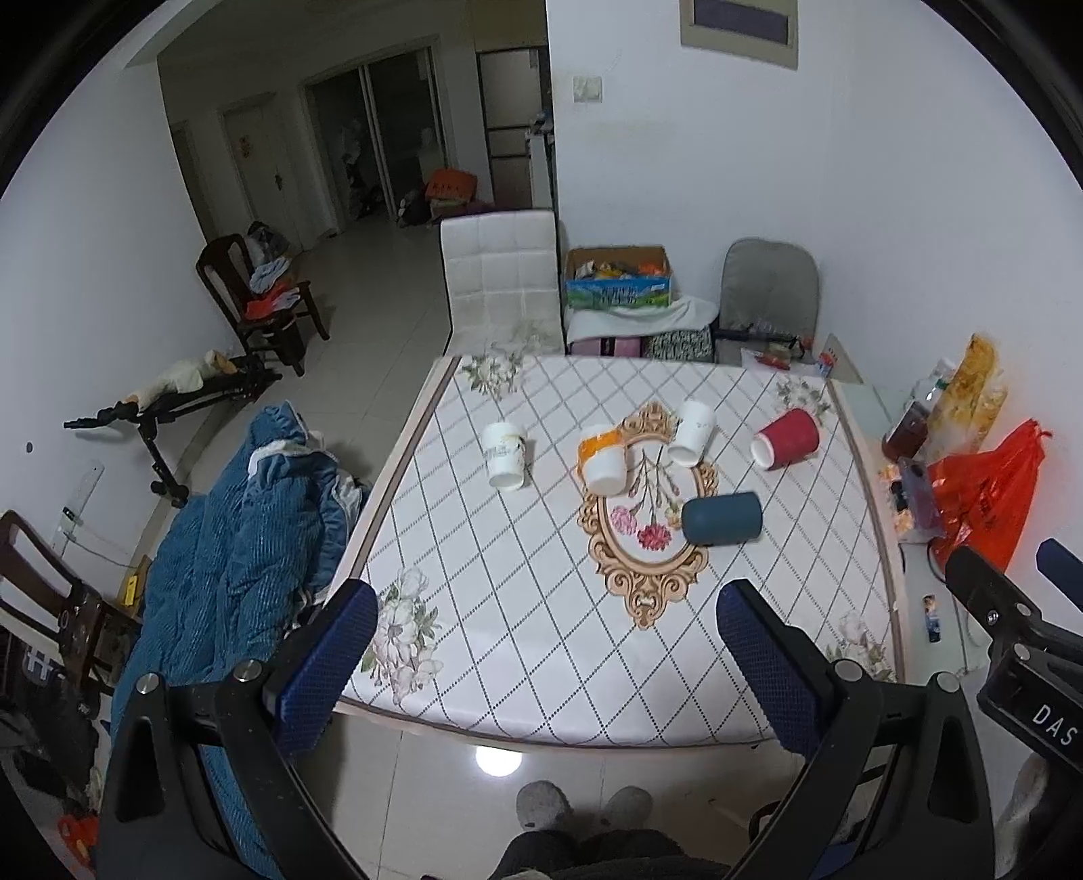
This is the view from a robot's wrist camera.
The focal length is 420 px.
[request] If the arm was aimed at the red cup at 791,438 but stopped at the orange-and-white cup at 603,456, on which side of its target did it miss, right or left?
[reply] left
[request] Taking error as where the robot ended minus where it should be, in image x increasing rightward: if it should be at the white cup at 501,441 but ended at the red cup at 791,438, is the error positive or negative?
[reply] positive
